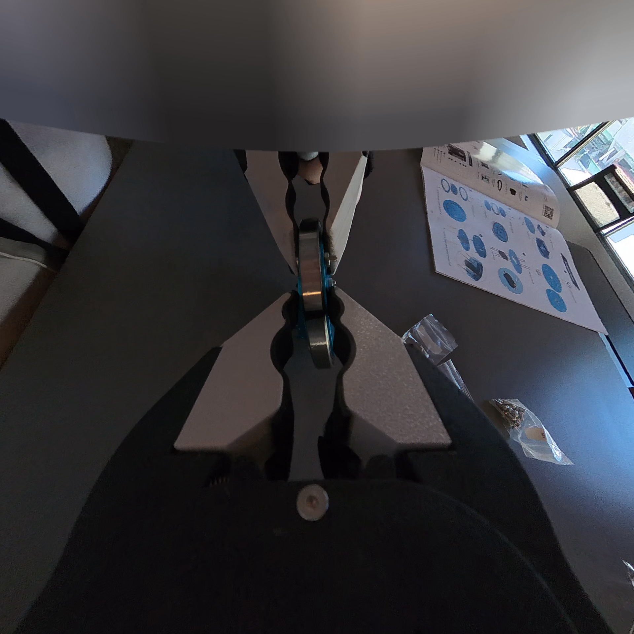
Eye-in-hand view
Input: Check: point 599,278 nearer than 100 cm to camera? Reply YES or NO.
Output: YES
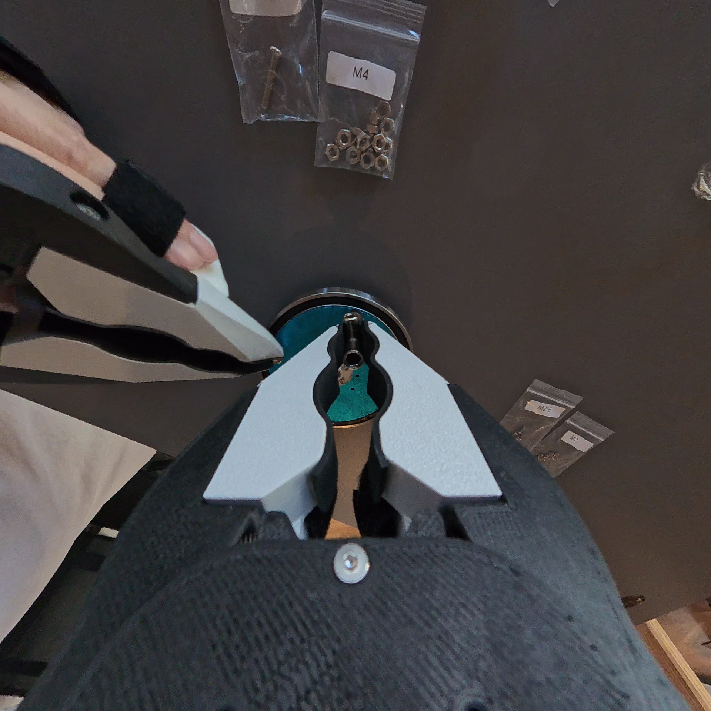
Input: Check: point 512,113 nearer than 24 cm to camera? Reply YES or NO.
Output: YES
